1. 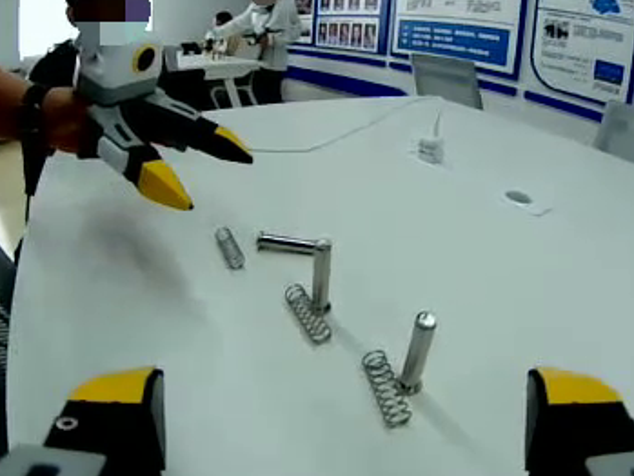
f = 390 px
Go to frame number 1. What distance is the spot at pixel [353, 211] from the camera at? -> about 0.426 m
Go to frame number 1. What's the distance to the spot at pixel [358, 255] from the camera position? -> about 0.348 m
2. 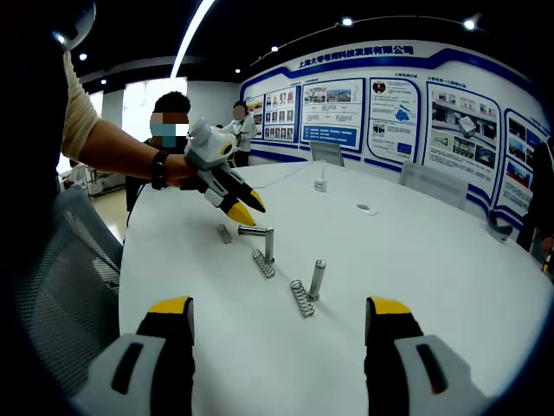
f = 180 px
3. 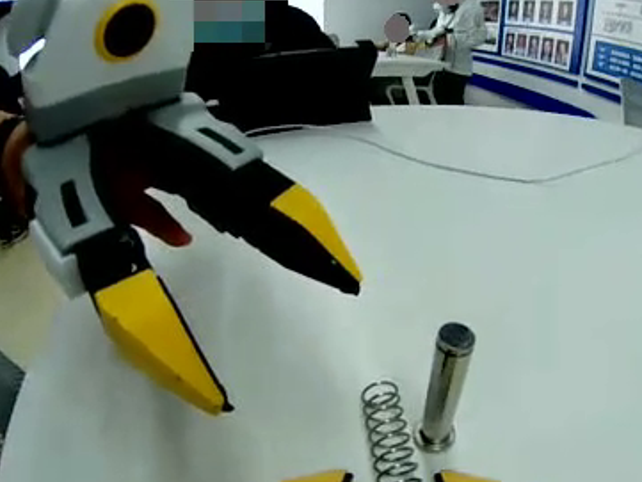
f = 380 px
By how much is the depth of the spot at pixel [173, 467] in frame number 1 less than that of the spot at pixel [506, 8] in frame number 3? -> 2.516 m
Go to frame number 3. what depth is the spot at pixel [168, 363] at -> about 0.087 m
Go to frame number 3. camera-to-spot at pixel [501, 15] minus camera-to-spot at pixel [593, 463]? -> about 2.686 m
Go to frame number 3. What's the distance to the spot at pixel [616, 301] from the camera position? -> about 0.176 m
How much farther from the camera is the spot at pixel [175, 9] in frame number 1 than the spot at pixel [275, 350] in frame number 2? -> 3.420 m
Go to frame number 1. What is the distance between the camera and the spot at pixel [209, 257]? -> about 0.335 m
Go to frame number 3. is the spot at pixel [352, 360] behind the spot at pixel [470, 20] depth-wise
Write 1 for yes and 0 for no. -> 0
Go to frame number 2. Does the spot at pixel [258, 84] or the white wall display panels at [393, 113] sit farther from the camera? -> the spot at pixel [258, 84]
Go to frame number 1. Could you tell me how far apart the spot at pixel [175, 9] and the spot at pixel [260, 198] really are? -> about 4.284 m
